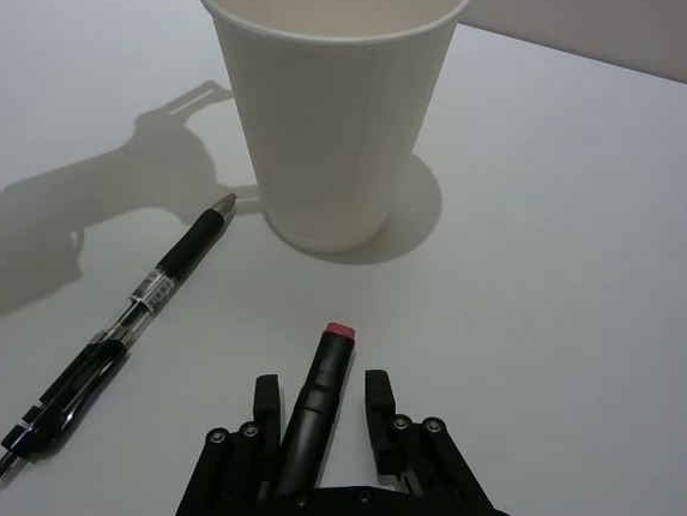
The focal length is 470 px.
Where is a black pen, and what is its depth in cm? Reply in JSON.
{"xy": [43, 430], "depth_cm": 16.7}
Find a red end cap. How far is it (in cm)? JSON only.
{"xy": [333, 328], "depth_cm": 19.2}
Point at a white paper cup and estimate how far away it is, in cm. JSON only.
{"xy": [333, 47], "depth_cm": 12.3}
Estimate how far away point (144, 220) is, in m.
0.239
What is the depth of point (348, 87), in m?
0.135
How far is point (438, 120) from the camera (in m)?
0.287
